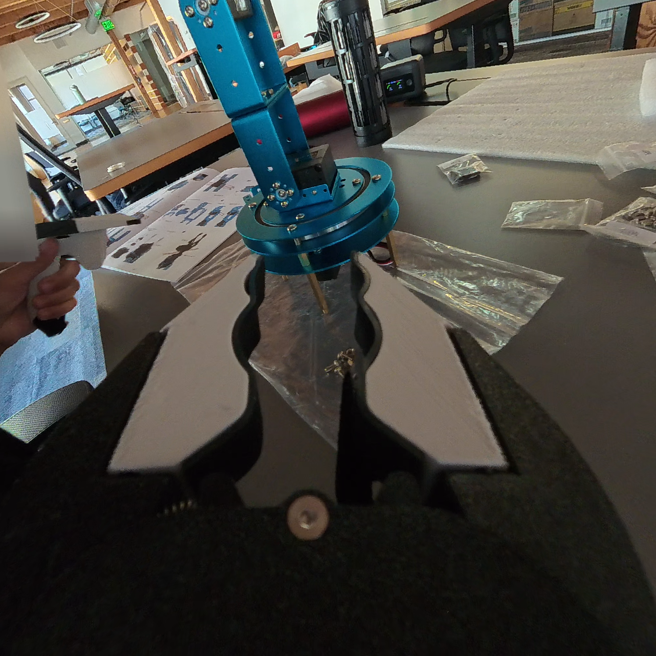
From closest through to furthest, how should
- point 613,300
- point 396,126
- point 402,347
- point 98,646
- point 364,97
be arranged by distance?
point 98,646
point 402,347
point 613,300
point 364,97
point 396,126

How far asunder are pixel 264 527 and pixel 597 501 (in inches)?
2.10

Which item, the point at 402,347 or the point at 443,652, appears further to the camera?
the point at 402,347

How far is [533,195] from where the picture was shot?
29.8 centimetres

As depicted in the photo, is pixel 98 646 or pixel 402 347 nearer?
pixel 98 646

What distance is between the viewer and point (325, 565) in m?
0.050

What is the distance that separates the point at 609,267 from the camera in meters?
0.223

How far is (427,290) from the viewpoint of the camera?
0.836 ft

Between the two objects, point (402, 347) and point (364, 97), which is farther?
point (364, 97)

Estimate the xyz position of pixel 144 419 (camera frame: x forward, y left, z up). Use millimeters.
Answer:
(71, 37, -18)

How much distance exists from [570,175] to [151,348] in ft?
1.176

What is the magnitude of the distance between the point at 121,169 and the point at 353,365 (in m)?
1.147

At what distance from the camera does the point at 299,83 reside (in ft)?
7.637

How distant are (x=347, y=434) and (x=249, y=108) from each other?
192 mm

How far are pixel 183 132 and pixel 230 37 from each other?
128.3 cm

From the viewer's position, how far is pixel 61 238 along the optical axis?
1.206 feet

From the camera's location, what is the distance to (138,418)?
0.071 m

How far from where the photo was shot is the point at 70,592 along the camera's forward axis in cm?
4.7

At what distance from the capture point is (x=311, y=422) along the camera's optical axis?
20.9 cm

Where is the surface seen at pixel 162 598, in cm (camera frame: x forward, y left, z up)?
(4.7, 2.1, -3.3)

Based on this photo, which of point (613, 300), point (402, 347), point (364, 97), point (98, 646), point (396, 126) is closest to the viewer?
point (98, 646)

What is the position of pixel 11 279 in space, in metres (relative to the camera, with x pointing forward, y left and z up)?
(0.353, 0.336, 0.053)

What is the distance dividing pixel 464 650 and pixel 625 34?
69.54 inches
